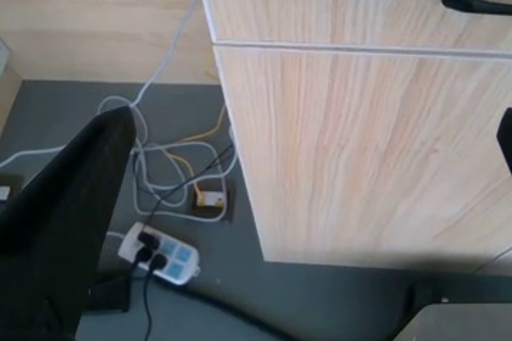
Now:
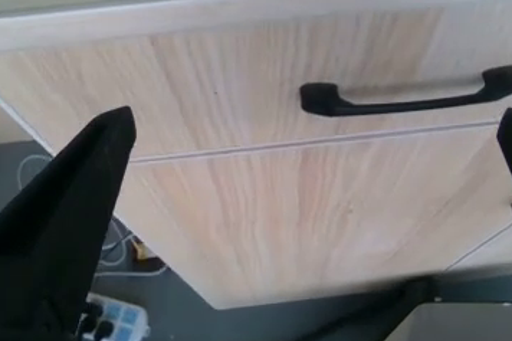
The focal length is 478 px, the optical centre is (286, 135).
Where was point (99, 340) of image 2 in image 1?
[153, 270]
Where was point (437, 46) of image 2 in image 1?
out of view
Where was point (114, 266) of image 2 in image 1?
[175, 208]
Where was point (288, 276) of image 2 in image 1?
[347, 229]
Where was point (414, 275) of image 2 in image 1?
[466, 256]
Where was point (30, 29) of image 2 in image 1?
out of view
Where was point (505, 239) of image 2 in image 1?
out of view
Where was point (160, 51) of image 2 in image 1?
out of view
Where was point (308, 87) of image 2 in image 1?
out of view
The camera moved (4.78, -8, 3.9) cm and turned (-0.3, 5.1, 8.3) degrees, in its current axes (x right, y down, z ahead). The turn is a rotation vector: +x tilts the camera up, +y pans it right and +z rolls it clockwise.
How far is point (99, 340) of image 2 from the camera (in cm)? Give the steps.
Match in image 1: (153, 270)
Lens distortion: small
With the camera's turn undone = (153, 270) rotated by (0.3, -5.1, -8.3) degrees = (128, 292)
Shift in y = 292 − 340 = -48 px
Pixels from centre = 292 − 135 = 157 px
Depth = (focal length × move down − pixels from centre × move ahead) / shift = (478 × (-8) − 157 × 3.9) / (-48) = (-3824 − 612.3) / (-48) = -4436.3 / (-48) = 92.4 cm
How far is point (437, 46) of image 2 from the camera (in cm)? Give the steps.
Match in image 1: out of view, so can't triangulate
Depth ≈ 24.5 cm
